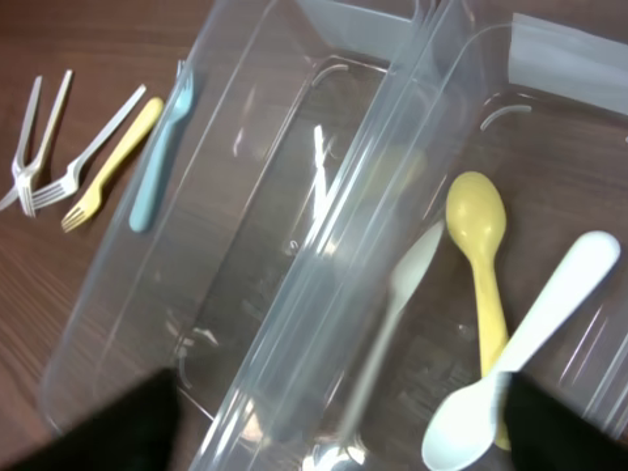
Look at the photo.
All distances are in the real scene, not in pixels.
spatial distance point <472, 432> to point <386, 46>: 23.9 cm.
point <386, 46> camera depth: 27.0 cm.
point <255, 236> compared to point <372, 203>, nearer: Point <372, 203>.
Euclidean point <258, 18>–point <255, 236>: 15.2 cm.
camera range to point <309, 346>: 21.6 cm.
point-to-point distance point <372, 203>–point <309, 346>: 7.9 cm.
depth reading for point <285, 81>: 32.0 cm.
